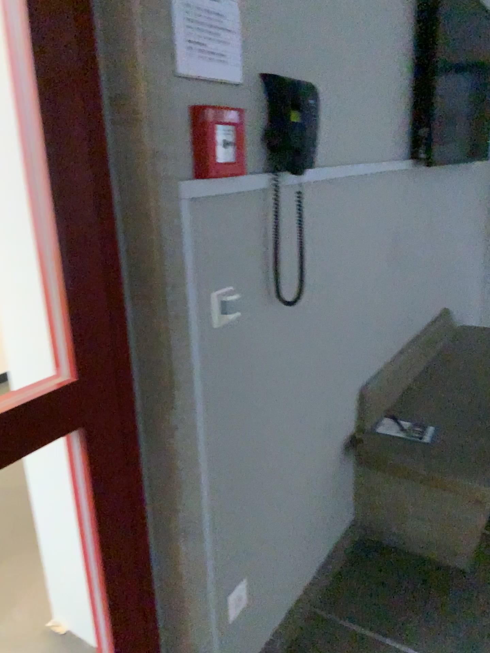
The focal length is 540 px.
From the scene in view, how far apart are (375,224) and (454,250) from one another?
1317mm

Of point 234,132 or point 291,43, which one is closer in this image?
point 234,132

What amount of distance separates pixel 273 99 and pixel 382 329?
1.37 meters

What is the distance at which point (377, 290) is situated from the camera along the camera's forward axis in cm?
225

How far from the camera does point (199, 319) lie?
119cm

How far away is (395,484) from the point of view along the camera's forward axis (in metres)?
2.03

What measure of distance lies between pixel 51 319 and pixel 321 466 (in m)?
1.27

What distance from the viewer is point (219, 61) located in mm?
1119

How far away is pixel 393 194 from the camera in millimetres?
2273

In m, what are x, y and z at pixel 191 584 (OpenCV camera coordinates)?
(-0.12, 0.61, 1.25)

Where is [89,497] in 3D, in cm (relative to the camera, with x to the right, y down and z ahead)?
(-29, 34, 103)

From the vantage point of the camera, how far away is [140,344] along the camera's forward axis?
106cm

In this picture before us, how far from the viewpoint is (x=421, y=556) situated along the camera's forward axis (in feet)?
6.63

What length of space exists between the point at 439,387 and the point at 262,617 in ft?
4.02

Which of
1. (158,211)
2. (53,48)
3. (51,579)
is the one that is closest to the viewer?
(53,48)

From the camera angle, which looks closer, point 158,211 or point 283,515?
point 158,211

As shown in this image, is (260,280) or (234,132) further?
(260,280)

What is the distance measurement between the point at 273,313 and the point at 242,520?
0.57 meters

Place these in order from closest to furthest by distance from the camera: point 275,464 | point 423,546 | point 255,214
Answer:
point 255,214 → point 275,464 → point 423,546

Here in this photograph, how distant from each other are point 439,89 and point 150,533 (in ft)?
11.4

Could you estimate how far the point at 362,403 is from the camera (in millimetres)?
2154

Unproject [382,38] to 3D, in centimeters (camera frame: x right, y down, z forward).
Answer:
(50, -101, 195)

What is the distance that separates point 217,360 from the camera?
1.25 meters
